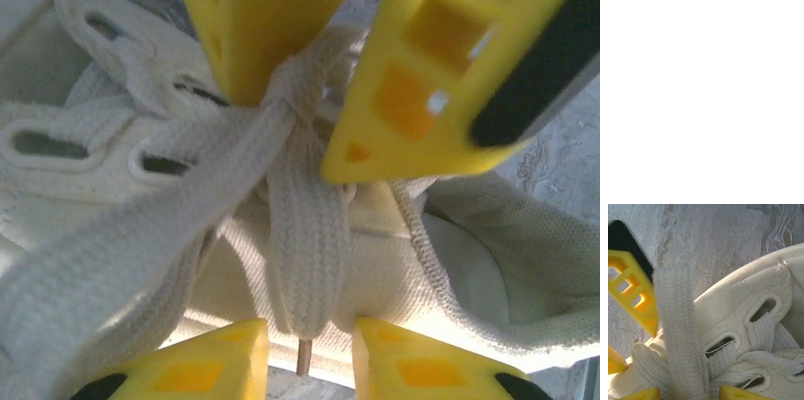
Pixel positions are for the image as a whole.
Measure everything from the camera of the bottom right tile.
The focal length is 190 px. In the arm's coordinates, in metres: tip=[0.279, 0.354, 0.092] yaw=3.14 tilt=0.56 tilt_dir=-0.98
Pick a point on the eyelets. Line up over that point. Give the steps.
Eyelets: pixel (726, 343)
Spot straight below the gripper: (689, 395)
Error right in the picture ≈ 0.016 m
Error up in the picture ≈ 0.024 m
Picture right, in the arm's axes = (cos(yaw), sin(yaw)) = (cos(3.14), sin(3.14)) = (-1.000, 0.002)
Picture up, in the arm's axes = (-sin(yaw), cos(yaw)) = (-0.002, -1.000)
Move = error right × picture right + error up × picture up = 0.016 × (-1.000, 0.002) + 0.024 × (-0.002, -1.000) = (-0.016, -0.024) m
Target = tip + move = (0.279, 0.354) + (-0.016, -0.024) = (0.263, 0.330) m
Length of the move = √((-0.016)² + (-0.024)²) = 0.029 m
Already lined up (within 0.02 m)? 0.029 ≥ 0.02, so no
